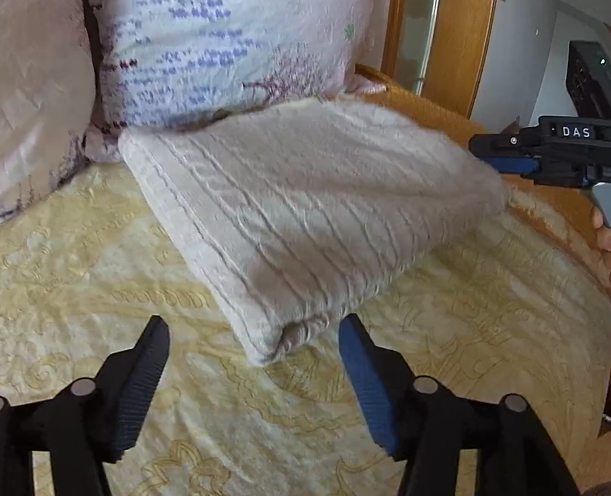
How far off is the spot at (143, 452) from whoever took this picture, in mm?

118 millimetres

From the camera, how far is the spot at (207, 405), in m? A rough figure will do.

0.14 metres

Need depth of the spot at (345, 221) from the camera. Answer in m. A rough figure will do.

0.19 metres

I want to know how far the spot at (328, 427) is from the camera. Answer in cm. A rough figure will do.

14 centimetres

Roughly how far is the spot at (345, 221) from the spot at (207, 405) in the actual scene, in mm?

124 millimetres

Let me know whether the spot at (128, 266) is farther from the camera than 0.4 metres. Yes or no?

no

